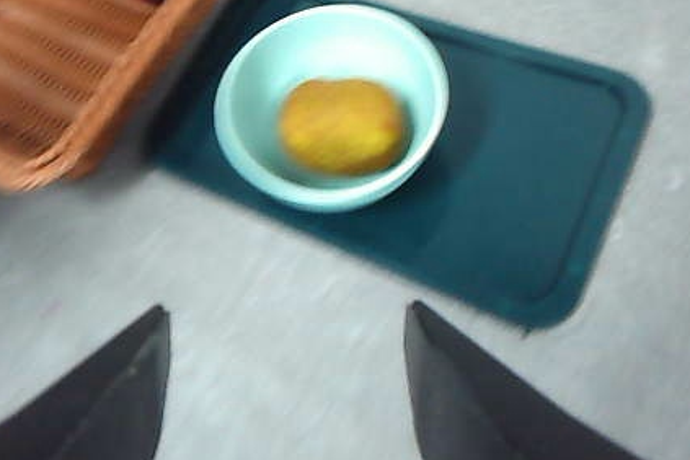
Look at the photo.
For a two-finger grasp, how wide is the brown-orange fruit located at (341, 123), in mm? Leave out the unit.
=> 72
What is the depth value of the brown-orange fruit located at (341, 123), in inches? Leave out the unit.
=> 15.6
